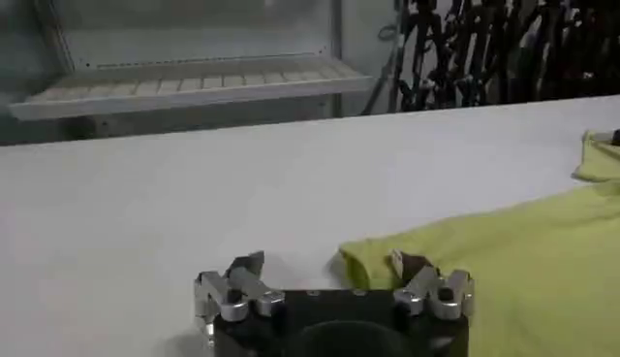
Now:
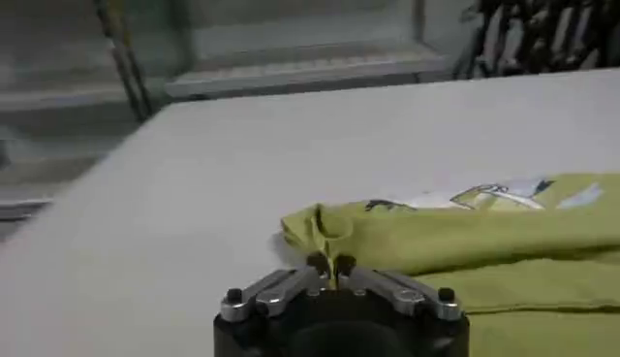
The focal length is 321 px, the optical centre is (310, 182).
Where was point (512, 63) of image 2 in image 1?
[431, 85]
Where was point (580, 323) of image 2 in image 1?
out of view
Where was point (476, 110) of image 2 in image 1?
[419, 157]
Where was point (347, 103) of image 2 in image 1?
[252, 146]
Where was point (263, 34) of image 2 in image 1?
[158, 43]
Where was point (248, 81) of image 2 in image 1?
[135, 103]
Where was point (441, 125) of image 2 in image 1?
[380, 186]
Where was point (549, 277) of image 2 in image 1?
out of view
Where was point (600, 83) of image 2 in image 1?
[538, 119]
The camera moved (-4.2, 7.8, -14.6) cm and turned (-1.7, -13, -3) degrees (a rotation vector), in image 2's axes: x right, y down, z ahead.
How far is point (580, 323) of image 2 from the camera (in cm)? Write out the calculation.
Same point in image 1: out of view, so can't triangulate
Depth by eye ≈ 16.9 cm
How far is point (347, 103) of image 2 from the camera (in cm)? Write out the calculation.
Same point in image 1: (252, 146)
Lens distortion: small
Without the rotation = (252, 146) rotated by (1.7, 13, 3) degrees = (328, 136)
Disparity in y = 136 - 103 = 33 px
Pixels from centre = 136 - 182 = -46 px
Depth = (focal length · move down - pixels from centre · move ahead) / disparity = (321 · 7.8 - (-46) · (-14.6)) / 33 = (2503.8 - 671.6) / 33 = 1832.2 / 33 = 55.5 cm
